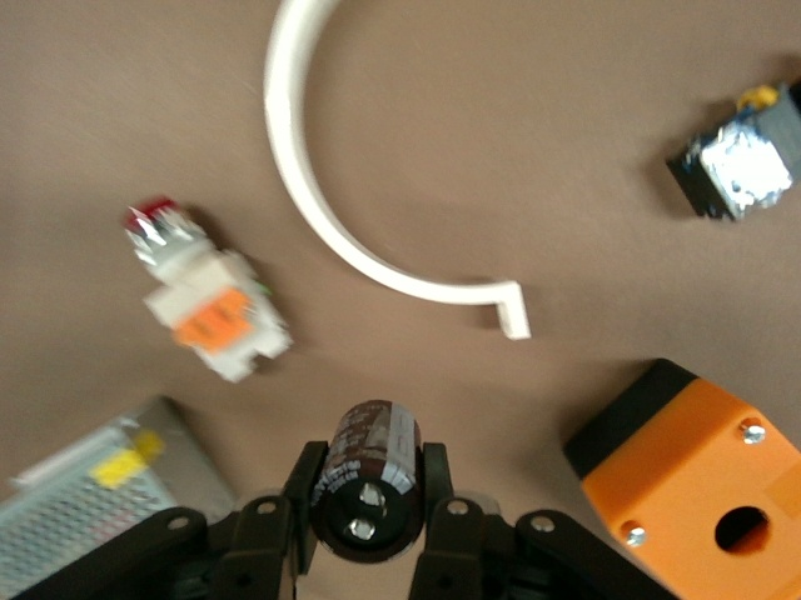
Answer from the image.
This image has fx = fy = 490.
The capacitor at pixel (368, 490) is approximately 2.7 centimeters in width.
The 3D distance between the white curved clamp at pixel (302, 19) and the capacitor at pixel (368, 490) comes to 17.1 centimeters.
